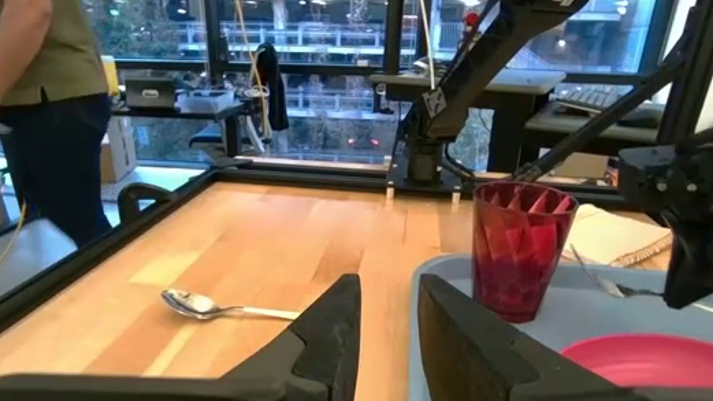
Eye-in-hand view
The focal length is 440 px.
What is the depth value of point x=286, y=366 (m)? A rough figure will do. 0.06 meters.
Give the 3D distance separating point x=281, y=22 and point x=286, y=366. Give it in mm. Roughly 3616 millimeters in a straight line.
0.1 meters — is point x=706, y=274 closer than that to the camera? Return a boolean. False
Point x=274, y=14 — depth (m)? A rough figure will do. About 3.35 meters.
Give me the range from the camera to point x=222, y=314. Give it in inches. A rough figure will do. Somewhere near 16 inches.
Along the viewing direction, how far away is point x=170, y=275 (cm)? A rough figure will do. About 47 centimeters.
